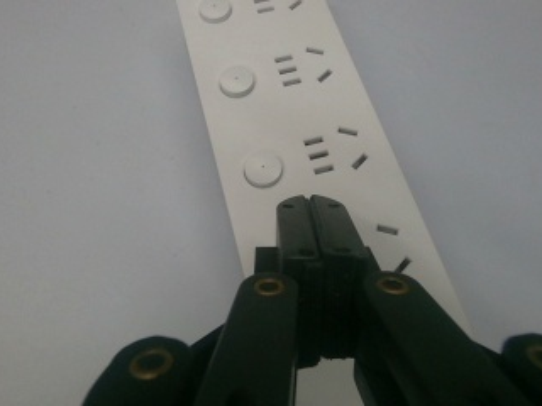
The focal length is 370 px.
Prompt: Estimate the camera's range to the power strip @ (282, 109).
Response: As far as I can tell, the power strip @ (282, 109) is 14.9 centimetres from the camera.

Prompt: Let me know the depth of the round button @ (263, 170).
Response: The estimated depth of the round button @ (263, 170) from the camera is 13.8 centimetres.

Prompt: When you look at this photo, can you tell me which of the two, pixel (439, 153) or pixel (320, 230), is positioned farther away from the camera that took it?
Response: Between pixel (439, 153) and pixel (320, 230), the object deeper in the scene is pixel (439, 153).

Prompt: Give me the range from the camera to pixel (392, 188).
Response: Pixel (392, 188) sits 13.6 centimetres from the camera.

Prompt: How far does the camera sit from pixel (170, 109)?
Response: Looking through the camera, pixel (170, 109) is about 18.8 centimetres away.

